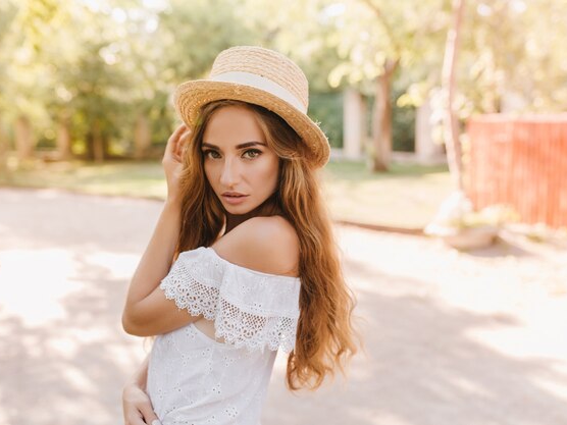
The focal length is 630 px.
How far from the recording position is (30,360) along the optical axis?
14.3 feet

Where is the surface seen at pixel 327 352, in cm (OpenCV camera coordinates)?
(13, 42, 190)

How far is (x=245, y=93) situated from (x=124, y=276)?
5.45m

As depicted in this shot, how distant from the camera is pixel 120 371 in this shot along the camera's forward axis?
4187 millimetres

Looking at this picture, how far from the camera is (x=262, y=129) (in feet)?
5.22

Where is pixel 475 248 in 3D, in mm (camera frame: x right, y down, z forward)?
(2447, 454, 8047)

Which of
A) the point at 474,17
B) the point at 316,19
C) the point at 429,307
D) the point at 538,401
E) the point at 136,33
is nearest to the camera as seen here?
the point at 538,401

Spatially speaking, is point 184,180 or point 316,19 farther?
point 316,19

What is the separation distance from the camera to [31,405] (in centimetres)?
367

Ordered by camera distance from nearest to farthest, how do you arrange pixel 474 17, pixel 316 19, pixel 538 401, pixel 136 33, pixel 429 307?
pixel 538 401
pixel 429 307
pixel 474 17
pixel 316 19
pixel 136 33

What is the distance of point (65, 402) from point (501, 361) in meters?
2.87

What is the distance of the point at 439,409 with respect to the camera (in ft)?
12.0

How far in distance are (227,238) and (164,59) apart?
2292 centimetres

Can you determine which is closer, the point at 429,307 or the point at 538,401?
the point at 538,401

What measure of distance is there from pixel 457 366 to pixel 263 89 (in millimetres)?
3315

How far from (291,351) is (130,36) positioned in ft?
78.9

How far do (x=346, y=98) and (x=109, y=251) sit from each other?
17746mm

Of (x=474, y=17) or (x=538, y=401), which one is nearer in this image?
(x=538, y=401)

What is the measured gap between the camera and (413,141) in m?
23.3

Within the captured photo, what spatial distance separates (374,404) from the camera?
3.73 m

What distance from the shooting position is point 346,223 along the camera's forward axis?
32.4ft

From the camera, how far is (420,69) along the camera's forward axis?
17.6 m

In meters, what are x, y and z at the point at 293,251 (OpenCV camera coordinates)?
(0.02, 0.10, 1.58)
